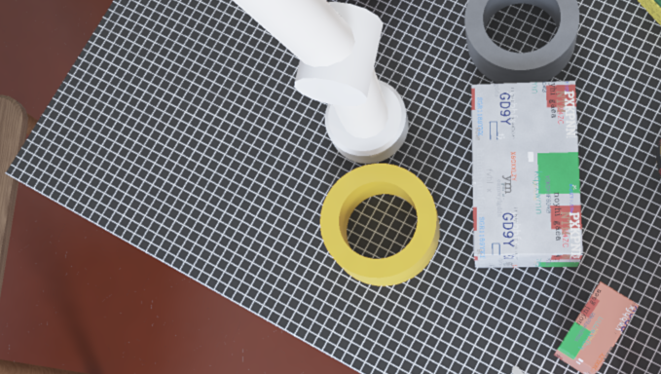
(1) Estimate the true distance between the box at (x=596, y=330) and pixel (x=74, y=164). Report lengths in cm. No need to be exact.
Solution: About 57 centimeters.
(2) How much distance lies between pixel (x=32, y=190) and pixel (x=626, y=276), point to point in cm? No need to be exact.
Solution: About 136 centimeters.
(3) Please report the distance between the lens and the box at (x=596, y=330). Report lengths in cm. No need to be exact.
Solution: About 81 centimeters.
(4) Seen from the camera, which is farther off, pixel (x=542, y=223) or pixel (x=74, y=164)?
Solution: Pixel (x=74, y=164).
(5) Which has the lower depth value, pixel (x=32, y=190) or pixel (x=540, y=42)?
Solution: Pixel (x=540, y=42).
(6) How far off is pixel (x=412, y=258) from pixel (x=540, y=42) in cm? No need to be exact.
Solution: About 27 centimeters.
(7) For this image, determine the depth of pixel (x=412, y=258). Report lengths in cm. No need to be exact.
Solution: About 88 centimeters.
